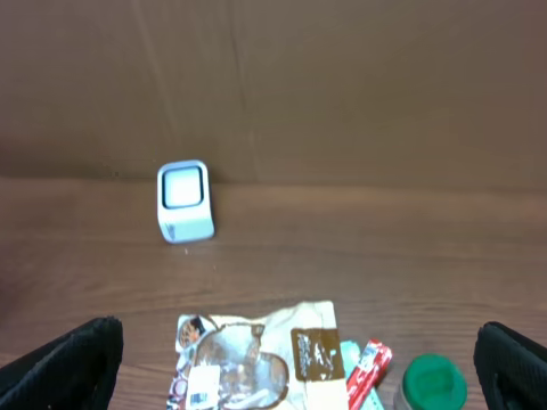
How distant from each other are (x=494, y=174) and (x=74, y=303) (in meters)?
0.763

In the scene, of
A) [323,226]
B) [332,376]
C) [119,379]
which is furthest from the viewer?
[323,226]

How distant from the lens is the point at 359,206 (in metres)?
0.697

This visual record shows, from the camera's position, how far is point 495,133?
1.979ft

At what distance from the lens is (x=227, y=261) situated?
63.9cm

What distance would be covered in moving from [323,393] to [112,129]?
0.600m

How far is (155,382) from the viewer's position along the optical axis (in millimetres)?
509

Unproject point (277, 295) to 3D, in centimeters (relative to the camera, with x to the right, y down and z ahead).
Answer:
(0.7, 14.2, 58.3)

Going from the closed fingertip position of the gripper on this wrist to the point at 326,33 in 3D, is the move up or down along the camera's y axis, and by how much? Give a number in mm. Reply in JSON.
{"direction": "up", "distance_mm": 285}

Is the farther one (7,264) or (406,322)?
(7,264)

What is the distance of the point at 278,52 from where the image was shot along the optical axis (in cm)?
56.6

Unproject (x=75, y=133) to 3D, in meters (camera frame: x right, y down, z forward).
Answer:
(-0.391, -0.142, 0.759)

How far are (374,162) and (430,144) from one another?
10.5cm

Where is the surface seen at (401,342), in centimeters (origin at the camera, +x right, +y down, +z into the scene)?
(18.1, 19.4, 51.0)

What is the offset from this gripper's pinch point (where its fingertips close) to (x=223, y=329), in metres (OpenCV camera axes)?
(-0.077, 0.144, 0.440)

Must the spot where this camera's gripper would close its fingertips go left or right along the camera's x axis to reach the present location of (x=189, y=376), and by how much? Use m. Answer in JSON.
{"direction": "left", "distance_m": 0.113}

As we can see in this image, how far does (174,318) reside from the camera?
1.881ft

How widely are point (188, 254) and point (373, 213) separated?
0.342 meters

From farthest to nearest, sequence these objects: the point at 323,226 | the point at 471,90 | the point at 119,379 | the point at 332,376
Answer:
the point at 323,226
the point at 471,90
the point at 119,379
the point at 332,376

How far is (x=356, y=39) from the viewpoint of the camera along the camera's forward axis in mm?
530

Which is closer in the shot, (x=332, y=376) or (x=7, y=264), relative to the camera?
(x=332, y=376)

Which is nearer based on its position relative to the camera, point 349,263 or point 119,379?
point 119,379

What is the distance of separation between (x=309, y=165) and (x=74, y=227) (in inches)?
18.24

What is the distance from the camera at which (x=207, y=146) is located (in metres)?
0.724

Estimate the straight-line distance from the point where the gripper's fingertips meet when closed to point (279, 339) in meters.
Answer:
0.432

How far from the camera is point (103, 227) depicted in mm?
722

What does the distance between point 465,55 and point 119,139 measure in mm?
635
